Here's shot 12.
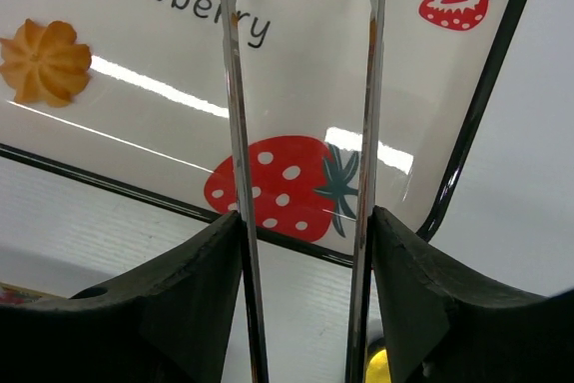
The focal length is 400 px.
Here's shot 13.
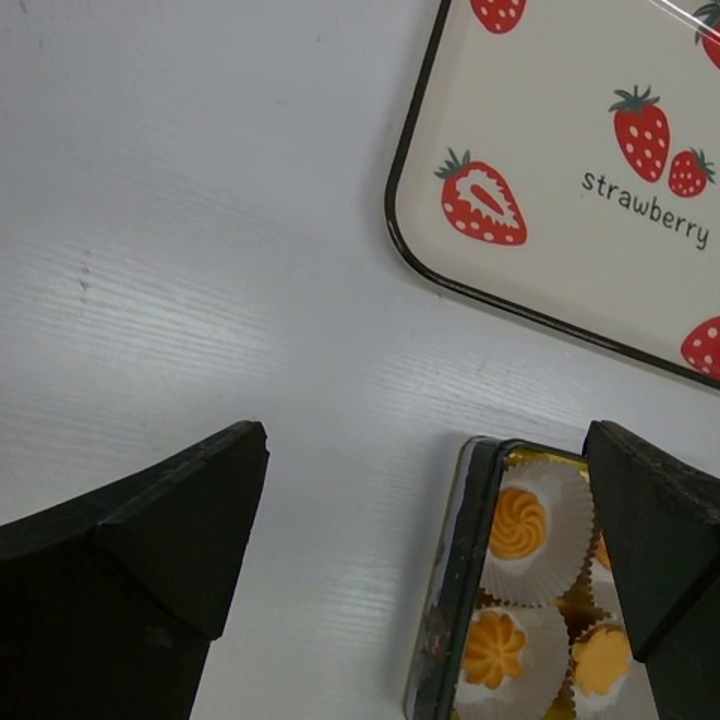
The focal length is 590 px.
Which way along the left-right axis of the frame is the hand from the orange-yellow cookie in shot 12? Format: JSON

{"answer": "right"}

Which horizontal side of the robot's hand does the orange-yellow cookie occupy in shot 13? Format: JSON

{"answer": "right"}

